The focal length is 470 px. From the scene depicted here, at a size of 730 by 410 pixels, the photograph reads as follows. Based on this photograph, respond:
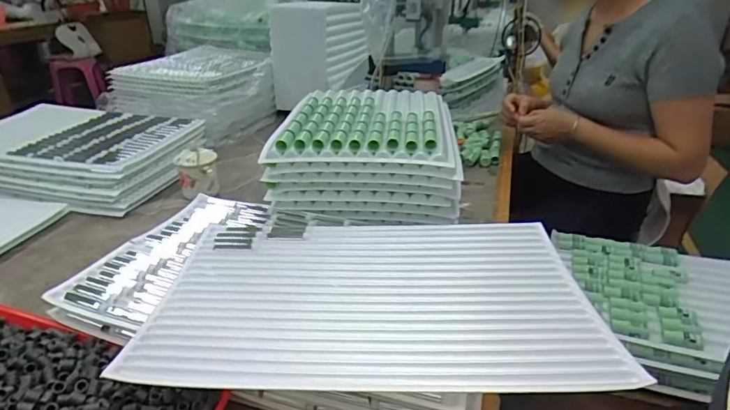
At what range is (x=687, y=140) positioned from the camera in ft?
3.146

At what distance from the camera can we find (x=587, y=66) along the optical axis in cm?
107.9

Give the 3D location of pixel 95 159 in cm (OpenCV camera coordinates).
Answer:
(-54.0, -9.2, 95.0)

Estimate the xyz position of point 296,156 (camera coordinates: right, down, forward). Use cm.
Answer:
(-10.9, -7.7, 74.8)

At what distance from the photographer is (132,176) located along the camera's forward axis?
955 mm

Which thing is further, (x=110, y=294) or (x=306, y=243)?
(x=306, y=243)

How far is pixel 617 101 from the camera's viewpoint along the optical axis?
1.016 m

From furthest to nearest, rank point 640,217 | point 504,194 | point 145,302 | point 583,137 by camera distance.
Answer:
1. point 640,217
2. point 583,137
3. point 504,194
4. point 145,302

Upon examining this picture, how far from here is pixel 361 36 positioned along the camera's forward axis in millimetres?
1554

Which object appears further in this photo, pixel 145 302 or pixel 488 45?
pixel 488 45

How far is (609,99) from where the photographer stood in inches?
40.64

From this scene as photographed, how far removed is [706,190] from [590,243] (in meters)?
0.898

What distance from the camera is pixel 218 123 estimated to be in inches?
49.62

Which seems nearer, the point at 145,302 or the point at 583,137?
the point at 145,302

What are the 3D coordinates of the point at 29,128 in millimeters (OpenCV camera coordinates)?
(-784, -179, 1108)

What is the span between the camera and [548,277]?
600mm

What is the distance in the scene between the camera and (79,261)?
79.2 centimetres

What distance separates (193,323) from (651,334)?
2.322ft

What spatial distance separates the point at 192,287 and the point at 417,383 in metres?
0.302

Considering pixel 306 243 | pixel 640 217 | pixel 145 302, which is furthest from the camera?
pixel 640 217

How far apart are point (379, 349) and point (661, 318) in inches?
23.08

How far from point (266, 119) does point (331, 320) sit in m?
1.064

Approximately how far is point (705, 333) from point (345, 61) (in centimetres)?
117.5
